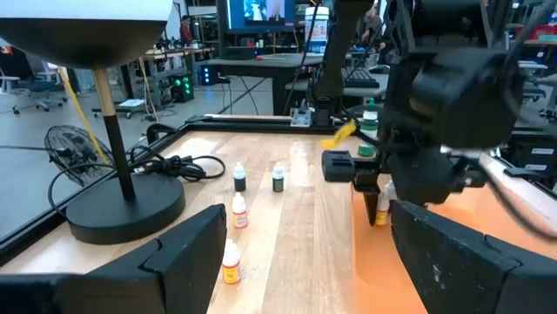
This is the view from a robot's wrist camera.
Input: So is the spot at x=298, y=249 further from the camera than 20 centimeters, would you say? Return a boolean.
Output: True
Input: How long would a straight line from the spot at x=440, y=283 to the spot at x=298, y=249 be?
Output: 27.6 centimeters.
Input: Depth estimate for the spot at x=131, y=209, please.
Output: 37.6 centimeters.
